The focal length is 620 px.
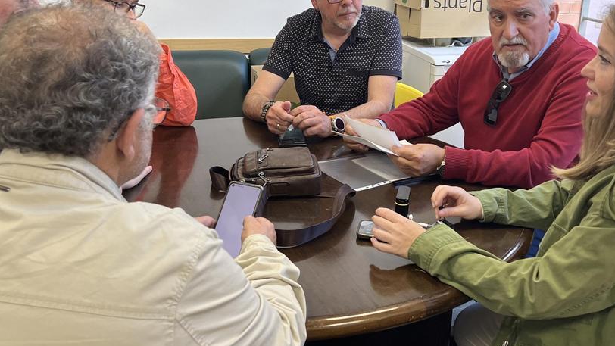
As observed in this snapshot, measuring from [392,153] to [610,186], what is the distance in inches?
30.8

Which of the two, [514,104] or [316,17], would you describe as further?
[316,17]

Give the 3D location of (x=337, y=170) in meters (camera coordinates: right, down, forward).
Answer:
(0.09, -0.01, 1.82)

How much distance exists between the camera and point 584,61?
1.84 meters

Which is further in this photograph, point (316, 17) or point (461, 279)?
point (316, 17)

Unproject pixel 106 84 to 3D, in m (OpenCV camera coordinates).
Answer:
(-0.28, -0.12, 0.88)

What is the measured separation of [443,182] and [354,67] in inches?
38.6

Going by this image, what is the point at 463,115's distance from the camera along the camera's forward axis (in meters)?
2.14

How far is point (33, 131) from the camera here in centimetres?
86

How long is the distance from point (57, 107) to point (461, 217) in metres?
0.96

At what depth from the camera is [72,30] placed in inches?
34.3

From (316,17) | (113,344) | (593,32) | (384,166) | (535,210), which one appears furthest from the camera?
(593,32)

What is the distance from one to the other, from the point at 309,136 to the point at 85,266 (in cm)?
139

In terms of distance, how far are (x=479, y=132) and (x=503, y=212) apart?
2.22 feet

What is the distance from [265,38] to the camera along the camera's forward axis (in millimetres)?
3691

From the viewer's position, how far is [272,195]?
161cm

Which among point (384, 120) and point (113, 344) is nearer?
point (113, 344)

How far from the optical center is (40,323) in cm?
79

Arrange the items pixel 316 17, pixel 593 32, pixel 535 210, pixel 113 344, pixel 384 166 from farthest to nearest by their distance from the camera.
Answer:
1. pixel 593 32
2. pixel 316 17
3. pixel 384 166
4. pixel 535 210
5. pixel 113 344

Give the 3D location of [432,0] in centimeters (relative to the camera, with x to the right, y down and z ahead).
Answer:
(70, -97, 340)

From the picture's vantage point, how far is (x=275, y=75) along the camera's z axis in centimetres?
264

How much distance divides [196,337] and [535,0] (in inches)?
60.3

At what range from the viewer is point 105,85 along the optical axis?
880 mm
